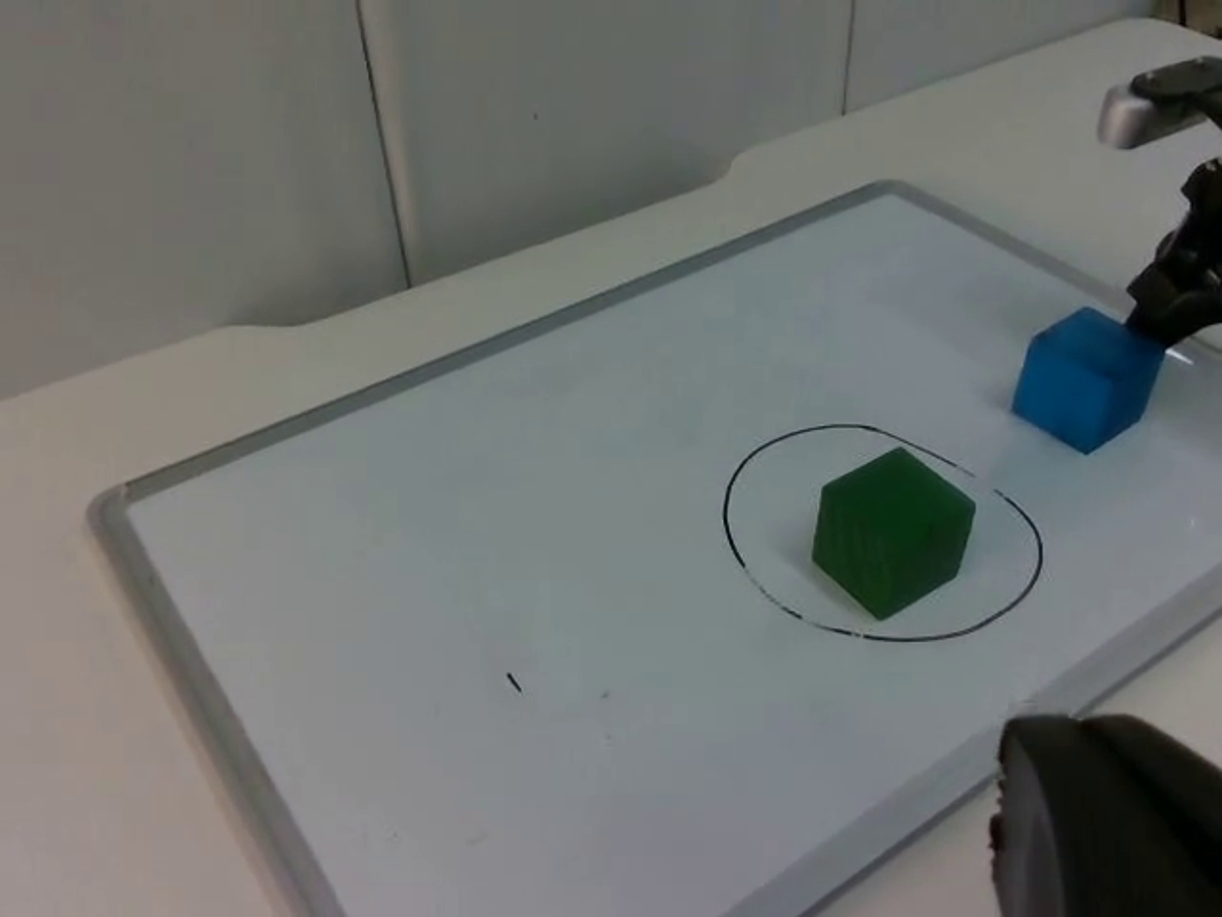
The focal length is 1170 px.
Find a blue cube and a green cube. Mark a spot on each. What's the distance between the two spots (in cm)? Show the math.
Blue cube: pixel (1089, 377), depth ≈ 58.6 cm
Green cube: pixel (892, 530), depth ≈ 49.9 cm
Gap across the image ≈ 13.7 cm
Depth gap = 58.6 - 49.9 = 8.7 cm
Distance = √(gap across the image² + depth gap²) = √(13.7² + 8.7²) = 16.2 cm
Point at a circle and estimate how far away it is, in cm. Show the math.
Pixel: (770, 526)
Opposite edges: (732, 477), (1019, 601)
Apparent size = √((1019 - 732)² + (601 - 477)²) = 313 px
True size ≈ 15.2 cm
Distance = focal length · true size / apparent size = 1170 · 15.2 / 313 = 56.8 cm
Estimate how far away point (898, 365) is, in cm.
67.5
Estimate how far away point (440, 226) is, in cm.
79.1
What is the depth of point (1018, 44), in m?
1.02
